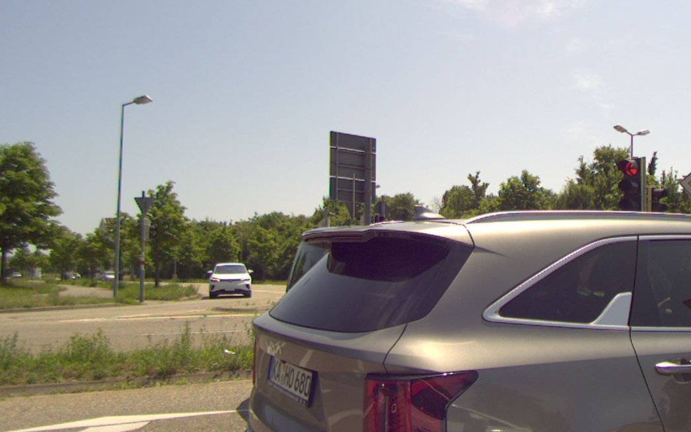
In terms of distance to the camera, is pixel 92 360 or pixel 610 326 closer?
pixel 610 326

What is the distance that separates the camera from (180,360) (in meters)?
8.13

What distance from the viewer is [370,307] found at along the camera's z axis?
217 cm

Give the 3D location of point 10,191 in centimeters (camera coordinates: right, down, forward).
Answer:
(-1736, -115, 3718)

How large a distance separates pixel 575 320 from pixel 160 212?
40.2 metres

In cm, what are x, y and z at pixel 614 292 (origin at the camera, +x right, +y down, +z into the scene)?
(159, 43, 365)

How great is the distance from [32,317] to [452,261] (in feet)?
49.2

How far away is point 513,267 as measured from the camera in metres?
2.35

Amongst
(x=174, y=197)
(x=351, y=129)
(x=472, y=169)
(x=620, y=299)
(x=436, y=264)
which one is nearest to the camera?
(x=436, y=264)

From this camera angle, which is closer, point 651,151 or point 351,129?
point 351,129

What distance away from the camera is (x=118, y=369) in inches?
305

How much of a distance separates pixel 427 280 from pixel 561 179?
63.4m

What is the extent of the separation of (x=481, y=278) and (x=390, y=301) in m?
0.35

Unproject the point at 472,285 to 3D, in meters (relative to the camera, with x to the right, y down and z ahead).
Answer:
(0.45, 0.24, 2.26)

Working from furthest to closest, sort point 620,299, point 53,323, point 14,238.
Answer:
point 14,238 → point 53,323 → point 620,299

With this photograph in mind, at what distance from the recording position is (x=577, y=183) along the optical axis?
5805 centimetres

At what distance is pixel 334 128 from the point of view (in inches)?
1086

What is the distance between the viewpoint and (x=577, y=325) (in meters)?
2.28

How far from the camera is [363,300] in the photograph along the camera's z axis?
2171mm

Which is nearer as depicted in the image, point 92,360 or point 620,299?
point 620,299

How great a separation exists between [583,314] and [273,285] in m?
1.18

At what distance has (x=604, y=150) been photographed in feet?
206

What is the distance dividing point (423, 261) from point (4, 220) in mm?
37929
